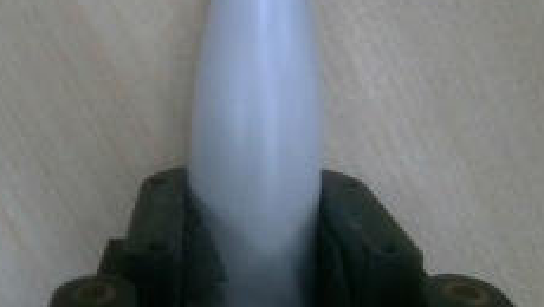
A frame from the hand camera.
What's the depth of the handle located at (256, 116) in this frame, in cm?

8.0 centimeters.

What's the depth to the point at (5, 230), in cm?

I'd estimate 10.6 centimeters.

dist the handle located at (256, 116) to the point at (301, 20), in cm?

1.7 centimeters

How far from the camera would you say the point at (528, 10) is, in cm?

Around 11.7 centimeters.

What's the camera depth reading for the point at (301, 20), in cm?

Approximately 8.3 centimeters.

